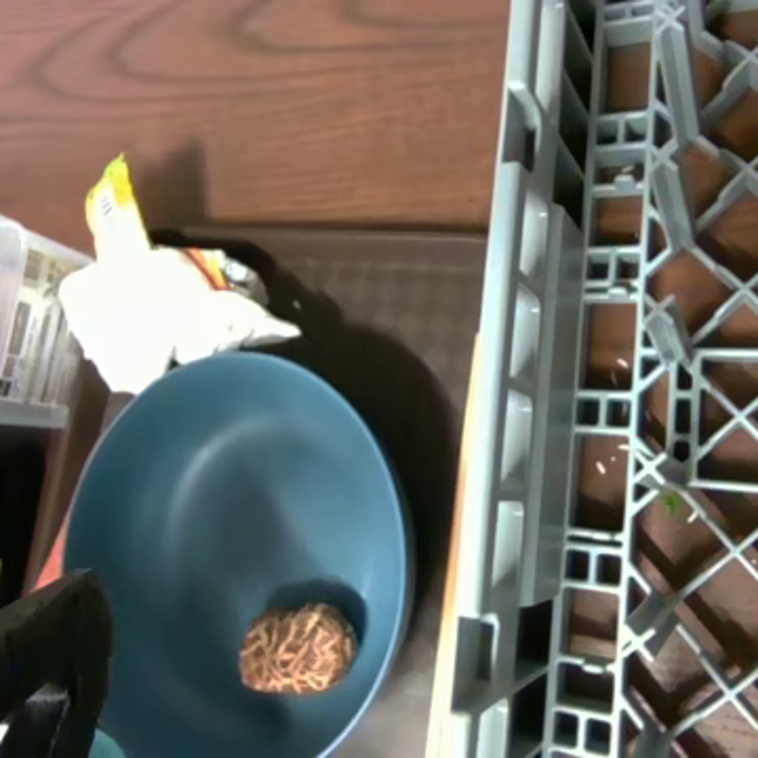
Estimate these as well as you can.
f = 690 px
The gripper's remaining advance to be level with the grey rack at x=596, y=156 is 266 millimetres.
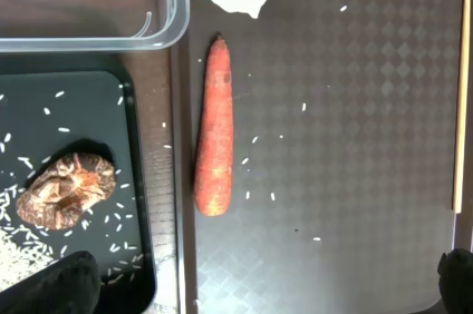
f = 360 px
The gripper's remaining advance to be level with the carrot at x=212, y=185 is 162 millimetres.
